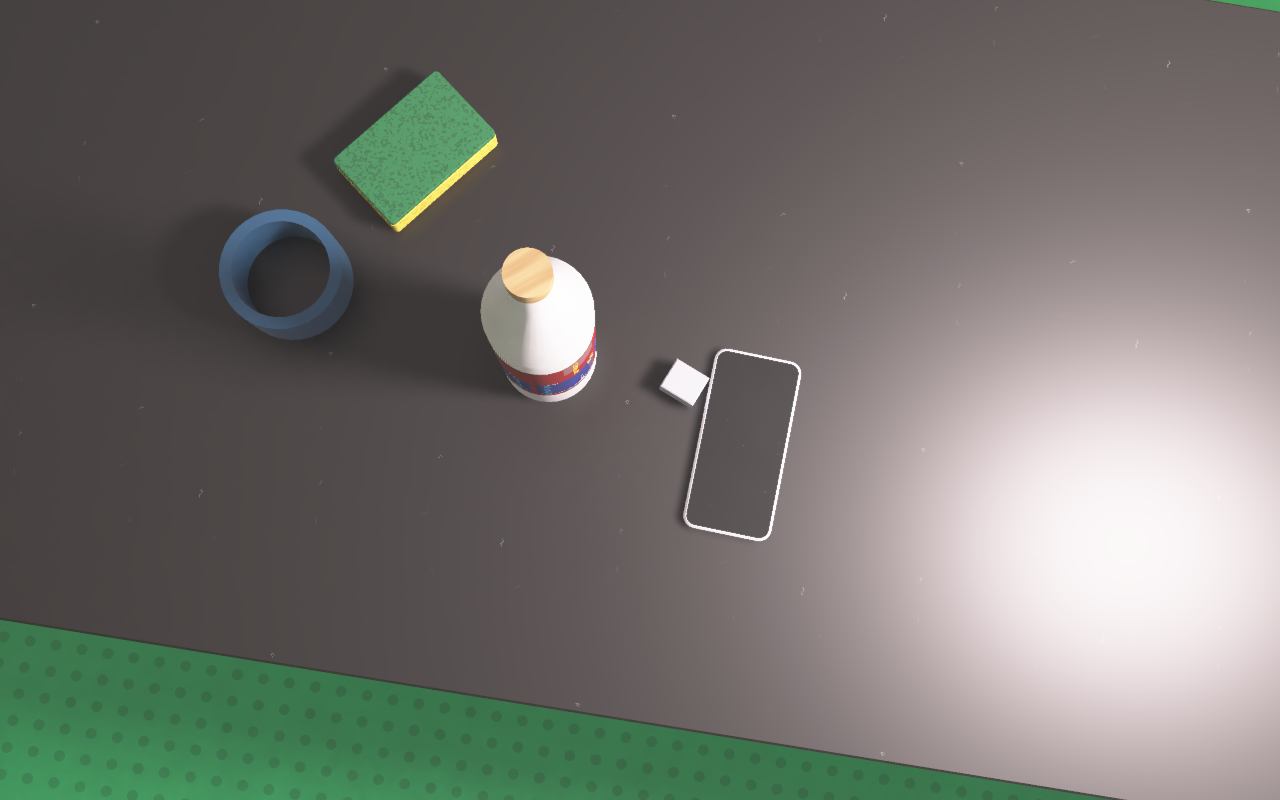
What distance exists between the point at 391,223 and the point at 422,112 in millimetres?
94

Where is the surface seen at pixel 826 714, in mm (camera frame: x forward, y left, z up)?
(1051, -146, -247)

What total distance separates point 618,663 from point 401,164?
0.431 metres

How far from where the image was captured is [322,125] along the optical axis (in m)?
1.101

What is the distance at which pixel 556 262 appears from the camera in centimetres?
89.0

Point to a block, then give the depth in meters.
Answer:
(684, 383), 1.060 meters

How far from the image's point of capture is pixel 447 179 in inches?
42.39

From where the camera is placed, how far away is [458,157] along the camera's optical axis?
3.515 feet

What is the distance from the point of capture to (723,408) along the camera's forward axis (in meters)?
1.071

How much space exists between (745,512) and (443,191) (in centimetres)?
35.7

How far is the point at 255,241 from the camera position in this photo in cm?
106.2

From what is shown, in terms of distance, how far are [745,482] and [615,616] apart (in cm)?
14.7

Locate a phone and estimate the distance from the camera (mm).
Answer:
(742, 445), 1068 mm

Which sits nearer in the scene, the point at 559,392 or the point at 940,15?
the point at 559,392

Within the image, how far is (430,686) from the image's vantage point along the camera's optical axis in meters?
1.046

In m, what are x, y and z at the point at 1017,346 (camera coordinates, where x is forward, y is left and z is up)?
(1.092, -0.308, 0.044)

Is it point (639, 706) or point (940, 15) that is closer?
point (639, 706)

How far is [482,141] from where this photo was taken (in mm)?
1074
